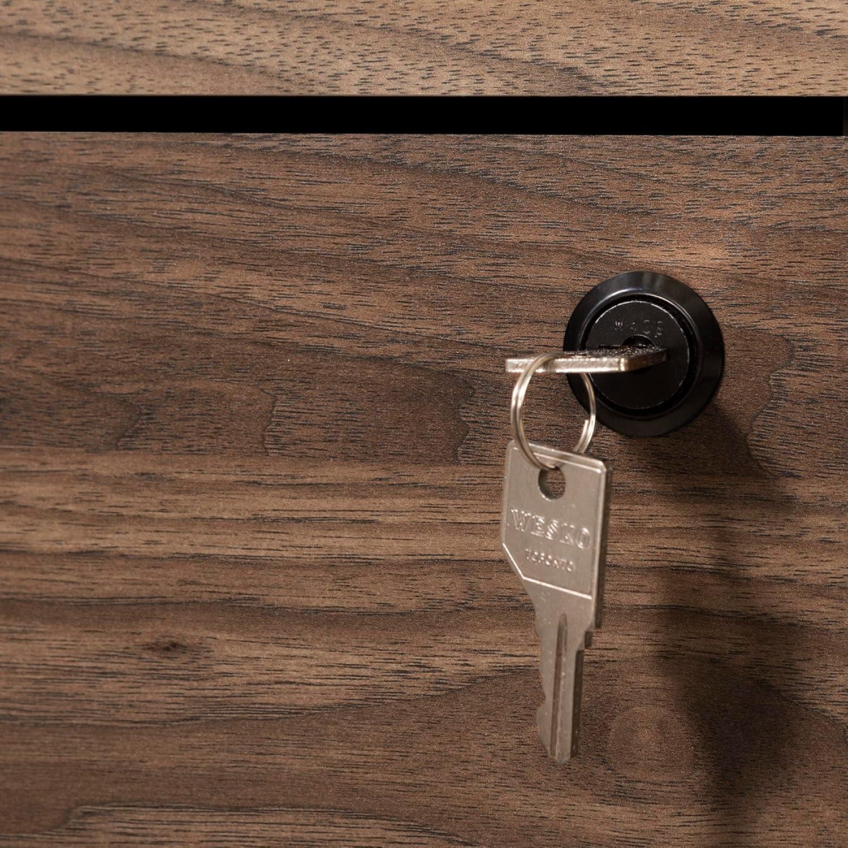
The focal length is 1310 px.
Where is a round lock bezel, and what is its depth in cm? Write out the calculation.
Location: (693, 332)
Endpoints: (626, 273), (678, 427)
Span in pixels = sqrt((678 - 626)**2 + (427 - 273)**2) = 163 px
Physical span ~ 2.7 cm
Distance from the camera = focal length * physical span / span in pixels = 1310 * 2.7 / 163 = 21.7 cm
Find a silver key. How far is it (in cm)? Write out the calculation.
Location: (559, 573)
Endpoints: (552, 449), (565, 759)
Span in pixels = sqrt((565 - 552)**2 + (759 - 449)**2) = 310 px
Physical span ~ 4.8 cm
Distance from the camera = focal length * physical span / span in pixels = 1310 * 4.8 / 310 = 20.3 cm
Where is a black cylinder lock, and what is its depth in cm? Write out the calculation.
Location: (648, 327)
Endpoints: (622, 275), (675, 429)
Span in pixels = sqrt((675 - 622)**2 + (429 - 275)**2) = 163 px
Physical span ~ 2.7 cm
Distance from the camera = focal length * physical span / span in pixels = 1310 * 2.7 / 163 = 21.7 cm
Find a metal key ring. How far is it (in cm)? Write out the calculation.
Location: (520, 405)
Endpoints: (528, 363), (553, 466)
Span in pixels = sqrt((553 - 528)**2 + (466 - 363)**2) = 106 px
Physical span ~ 1.6 cm
Distance from the camera = focal length * physical span / span in pixels = 1310 * 1.6 / 106 = 19.8 cm
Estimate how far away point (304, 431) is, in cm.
23.3
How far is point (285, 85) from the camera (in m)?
0.223
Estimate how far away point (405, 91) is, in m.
0.220
